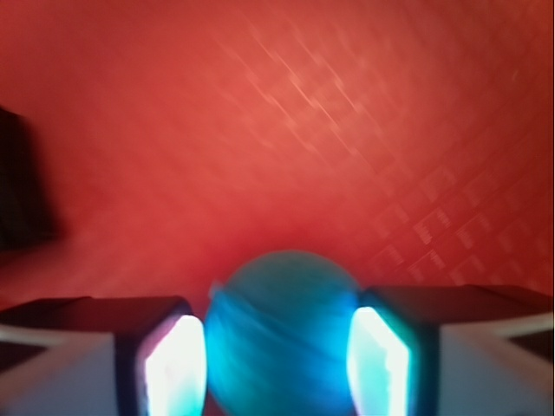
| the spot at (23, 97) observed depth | 9.6 cm |
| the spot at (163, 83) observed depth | 9.3 cm |
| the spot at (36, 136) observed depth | 9.7 cm |
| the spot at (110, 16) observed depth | 9.2 cm |
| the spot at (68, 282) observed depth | 10.1 cm |
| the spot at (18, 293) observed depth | 10.2 cm |
